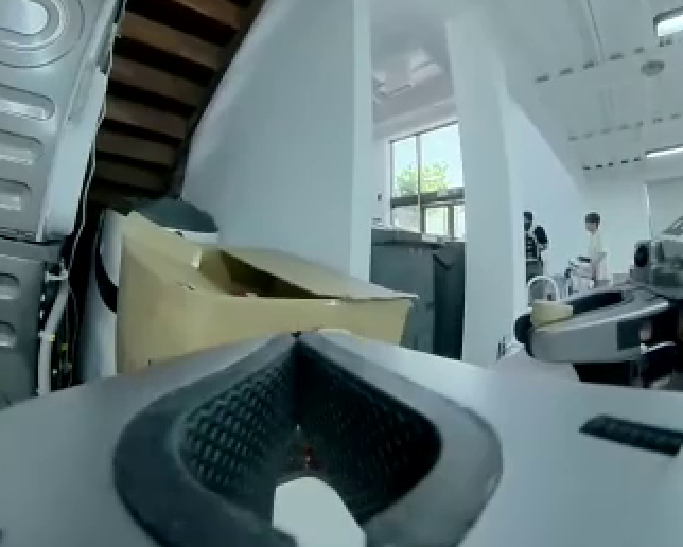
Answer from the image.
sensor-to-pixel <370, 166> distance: 1.1 meters.
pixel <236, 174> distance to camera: 1.6 meters.
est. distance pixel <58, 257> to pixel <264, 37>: 1.7 meters.
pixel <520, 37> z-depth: 2.1 meters.
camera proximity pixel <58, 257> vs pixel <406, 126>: Pixel <58, 257>.
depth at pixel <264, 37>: 1.5 meters.
